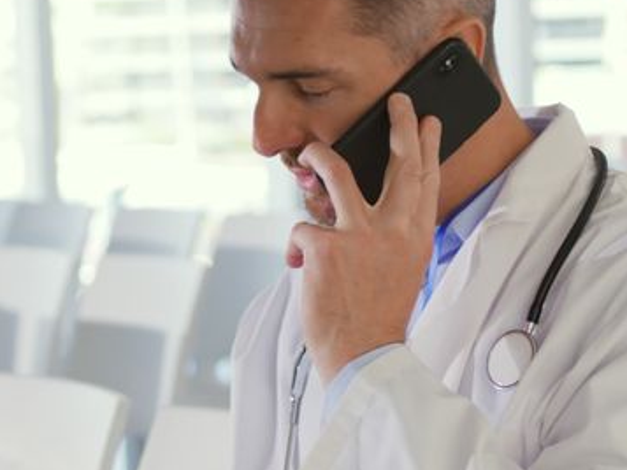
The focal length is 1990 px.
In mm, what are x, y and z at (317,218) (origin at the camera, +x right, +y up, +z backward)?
(3, 14, -1622)

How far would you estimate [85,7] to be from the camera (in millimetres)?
9138

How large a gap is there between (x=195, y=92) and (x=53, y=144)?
722 millimetres

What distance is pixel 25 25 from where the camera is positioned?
8990 mm

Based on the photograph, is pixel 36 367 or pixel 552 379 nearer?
pixel 552 379

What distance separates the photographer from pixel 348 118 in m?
1.58

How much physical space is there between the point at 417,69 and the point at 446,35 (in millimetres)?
41

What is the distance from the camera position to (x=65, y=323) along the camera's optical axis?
4.58 meters

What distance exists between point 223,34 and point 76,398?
6.86m

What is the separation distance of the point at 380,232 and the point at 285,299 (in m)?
0.34

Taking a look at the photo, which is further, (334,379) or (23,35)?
(23,35)

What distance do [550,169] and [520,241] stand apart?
0.07 m

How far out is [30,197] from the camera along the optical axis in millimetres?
9095

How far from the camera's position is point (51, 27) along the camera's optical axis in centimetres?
899

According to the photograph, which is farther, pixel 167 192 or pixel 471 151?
pixel 167 192

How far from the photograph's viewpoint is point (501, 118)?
164 centimetres

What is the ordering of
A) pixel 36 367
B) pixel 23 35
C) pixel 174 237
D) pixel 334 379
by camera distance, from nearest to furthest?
pixel 334 379, pixel 36 367, pixel 174 237, pixel 23 35

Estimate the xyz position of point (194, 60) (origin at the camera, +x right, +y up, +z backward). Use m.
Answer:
(-0.56, 0.81, -9.27)

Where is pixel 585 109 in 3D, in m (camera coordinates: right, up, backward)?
(1.36, 0.63, -9.96)

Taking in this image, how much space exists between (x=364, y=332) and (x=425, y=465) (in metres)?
0.13

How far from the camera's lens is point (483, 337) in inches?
61.1

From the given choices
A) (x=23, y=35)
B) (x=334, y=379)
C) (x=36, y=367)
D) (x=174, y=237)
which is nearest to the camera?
(x=334, y=379)

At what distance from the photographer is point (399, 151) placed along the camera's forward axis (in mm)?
1503
